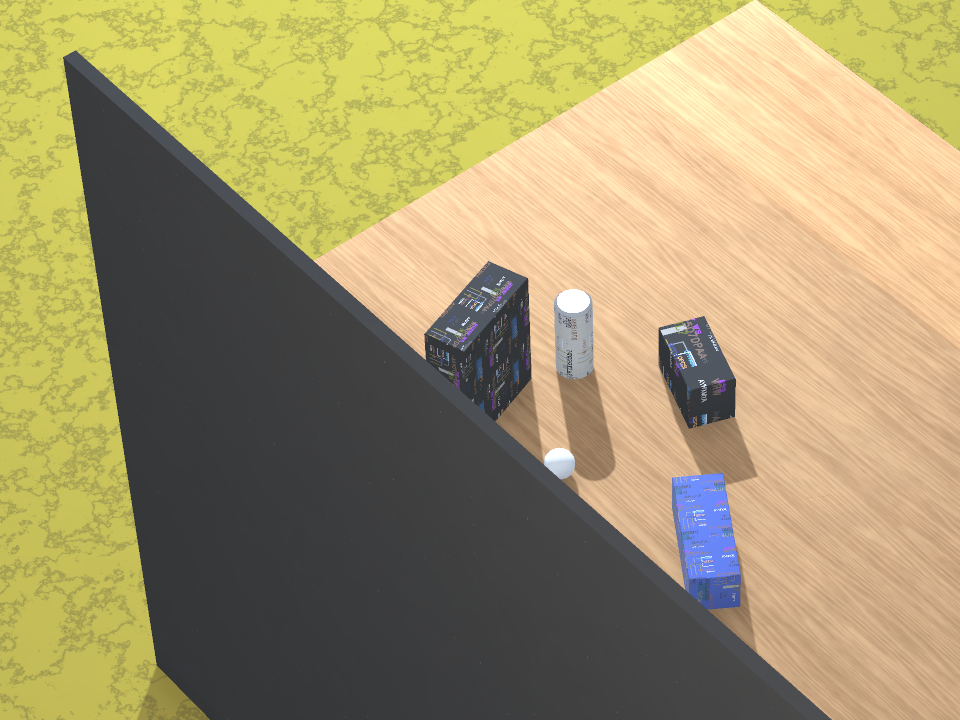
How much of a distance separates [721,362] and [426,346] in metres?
0.415

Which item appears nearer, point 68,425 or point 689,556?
point 689,556

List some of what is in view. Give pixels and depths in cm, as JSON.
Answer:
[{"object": "can", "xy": [574, 334], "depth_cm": 523.9}, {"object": "box", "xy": [696, 372], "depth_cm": 520.6}]

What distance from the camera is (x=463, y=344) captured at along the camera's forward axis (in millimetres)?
5086

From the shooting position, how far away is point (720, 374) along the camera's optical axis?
5.201 meters

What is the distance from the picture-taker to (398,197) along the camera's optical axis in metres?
6.511

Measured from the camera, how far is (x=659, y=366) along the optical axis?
5318mm

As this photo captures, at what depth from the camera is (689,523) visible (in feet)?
16.530

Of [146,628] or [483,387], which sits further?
[146,628]

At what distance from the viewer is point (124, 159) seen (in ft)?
16.134

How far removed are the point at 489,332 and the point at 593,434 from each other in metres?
0.231

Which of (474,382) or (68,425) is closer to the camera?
(474,382)

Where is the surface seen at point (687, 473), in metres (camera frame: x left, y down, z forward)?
(-0.282, 0.155, 5.185)

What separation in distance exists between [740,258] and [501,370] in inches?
17.90

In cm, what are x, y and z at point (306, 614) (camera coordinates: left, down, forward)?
(23.7, 34.8, 520.7)

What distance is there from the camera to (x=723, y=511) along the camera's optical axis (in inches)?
198.85

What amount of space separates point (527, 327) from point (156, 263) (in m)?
0.545

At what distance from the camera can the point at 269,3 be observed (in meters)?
6.862
